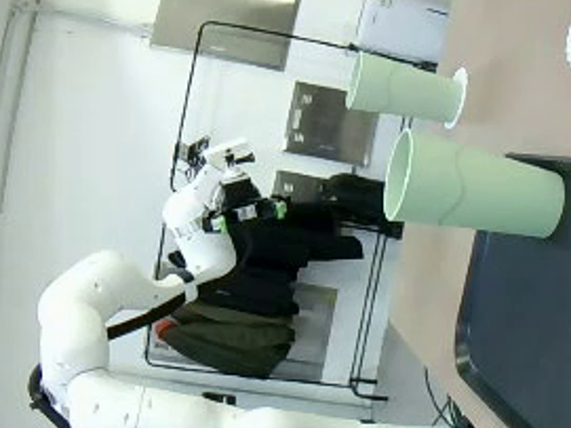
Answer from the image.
The real-world distance between the point at column 249, row 361 and the point at column 439, row 310 is approximately 3.42 meters.
Along the camera's viewing axis, the point at column 203, row 228 is 1.34 meters out.
The point at column 258, row 20 appears at a camera distance of 4.43 meters.
distance from the point at column 203, row 228 to the point at column 270, row 100 is roughly 3.21 meters
